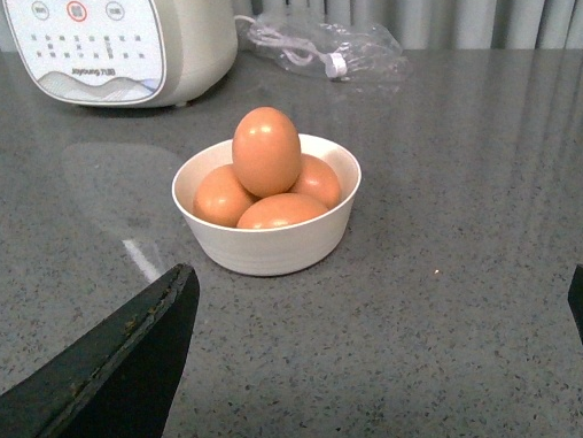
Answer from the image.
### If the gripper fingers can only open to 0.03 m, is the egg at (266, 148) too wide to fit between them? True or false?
true

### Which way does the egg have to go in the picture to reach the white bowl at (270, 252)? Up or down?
down

